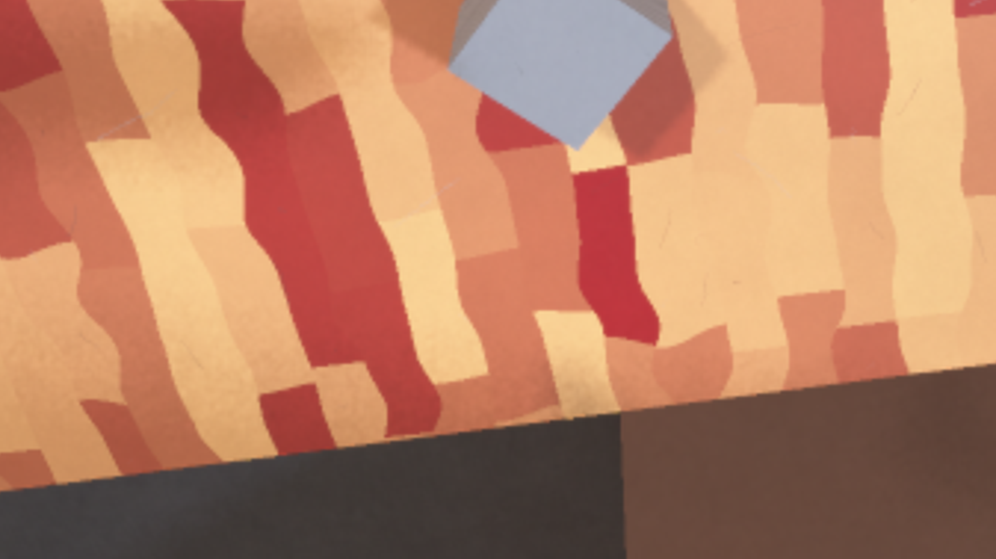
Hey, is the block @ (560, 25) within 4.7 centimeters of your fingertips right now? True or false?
false

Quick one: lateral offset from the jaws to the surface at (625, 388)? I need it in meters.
0.021 to the right

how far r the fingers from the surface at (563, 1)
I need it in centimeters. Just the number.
10.5

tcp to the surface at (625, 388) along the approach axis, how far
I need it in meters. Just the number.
0.128

